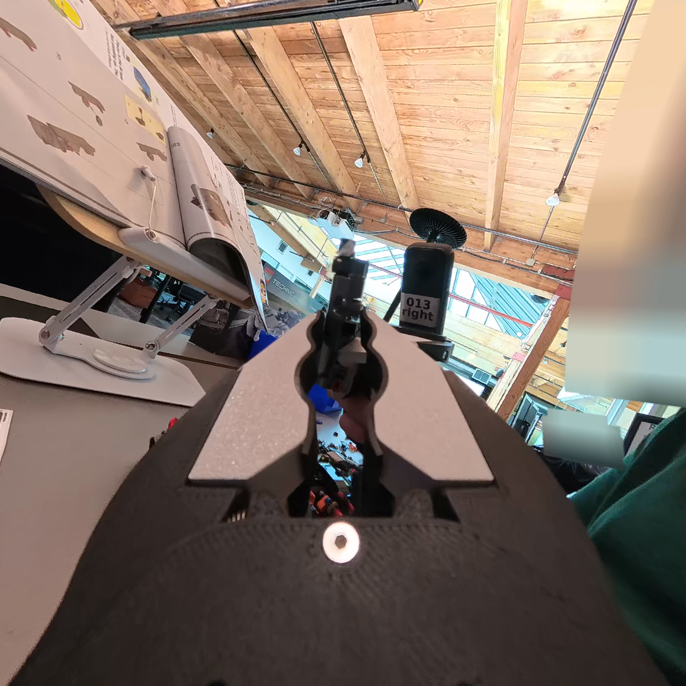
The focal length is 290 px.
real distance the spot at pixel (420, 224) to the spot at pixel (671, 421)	188.6 cm.
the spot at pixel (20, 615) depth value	12.8 cm.
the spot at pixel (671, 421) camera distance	27.9 cm.
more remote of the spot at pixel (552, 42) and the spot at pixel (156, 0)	The spot at pixel (156, 0).
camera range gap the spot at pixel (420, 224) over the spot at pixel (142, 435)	165.4 cm.
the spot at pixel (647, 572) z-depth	21.0 cm.
